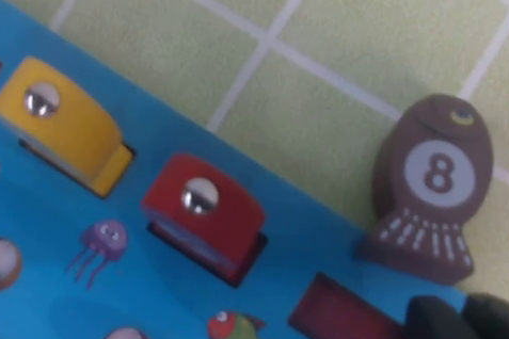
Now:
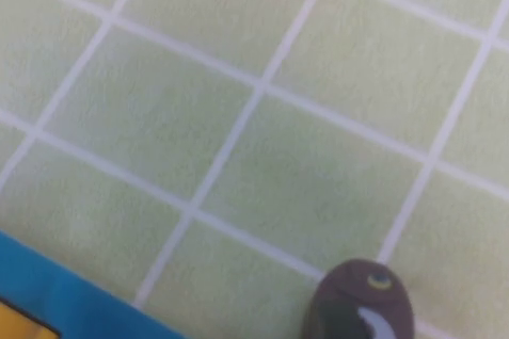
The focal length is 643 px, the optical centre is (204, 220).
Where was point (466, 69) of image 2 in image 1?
out of view
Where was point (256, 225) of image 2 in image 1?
[335, 59]
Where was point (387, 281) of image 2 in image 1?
[470, 118]
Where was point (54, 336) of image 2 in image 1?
[129, 154]
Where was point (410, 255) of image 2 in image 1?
[489, 99]
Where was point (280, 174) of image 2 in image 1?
[363, 7]
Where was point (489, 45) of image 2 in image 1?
out of view
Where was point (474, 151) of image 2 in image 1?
out of view
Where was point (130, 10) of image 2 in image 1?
out of view
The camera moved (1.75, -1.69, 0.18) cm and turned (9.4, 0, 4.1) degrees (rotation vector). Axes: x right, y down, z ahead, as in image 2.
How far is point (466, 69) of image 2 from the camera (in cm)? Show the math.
Same point in image 1: out of view, so can't triangulate
Depth by eye ≈ 17.6 cm
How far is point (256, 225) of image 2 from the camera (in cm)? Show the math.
Same point in image 1: (335, 59)
Lens distortion: small
Without the rotation = (335, 59) rotated by (-9.4, 0, -4.1) degrees = (324, 159)
Shift in x = 324 − 256 = 68 px
Pixels from centre = 324 − 204 = 120 px
Depth = (focal length × move right − pixels from centre × move ahead) ÷ shift = (643 × 1.75 − 120 × 0.18) ÷ 68 = (1125.25 − 21.6) ÷ 68 = 1103.65 ÷ 68 = 16.2 cm
